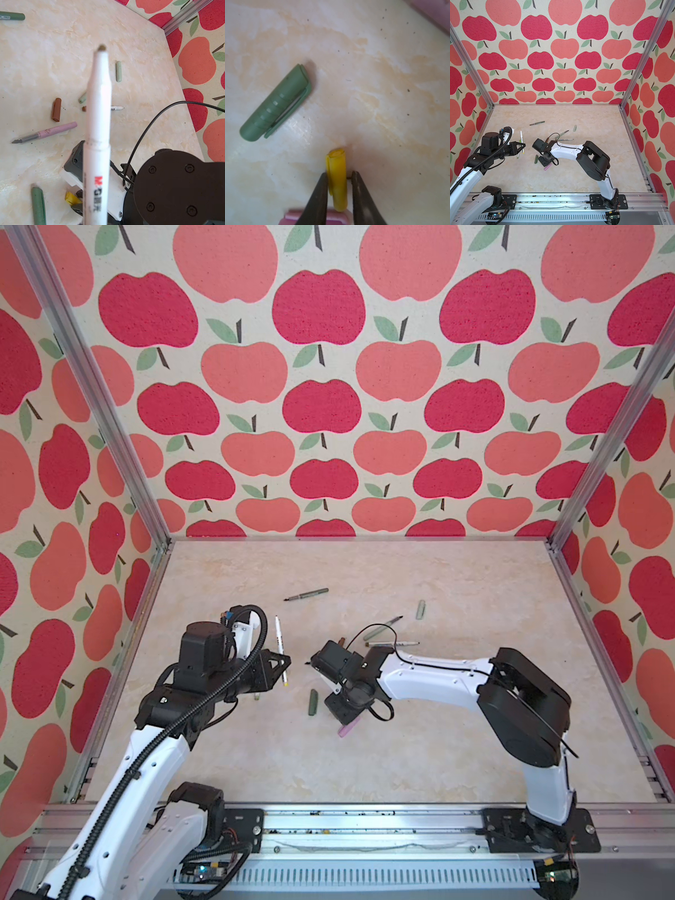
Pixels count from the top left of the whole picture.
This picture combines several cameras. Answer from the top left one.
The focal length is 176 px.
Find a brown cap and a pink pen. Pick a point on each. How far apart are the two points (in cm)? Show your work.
Brown cap: at (56, 109), depth ≈ 31.5 cm
Pink pen: at (53, 130), depth ≈ 30.0 cm
Difference across the image ≈ 3.5 cm
Depth difference = 31.5 - 30.0 = 1.5 cm
Distance = sqrt(difference across the image^2 + depth difference^2) = sqrt(3.5^2 + 1.5^2) = 3.8 cm
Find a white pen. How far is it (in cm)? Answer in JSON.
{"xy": [97, 141], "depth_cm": 6.4}
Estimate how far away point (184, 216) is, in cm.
11.7
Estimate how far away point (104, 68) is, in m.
0.060
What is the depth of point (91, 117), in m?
0.063
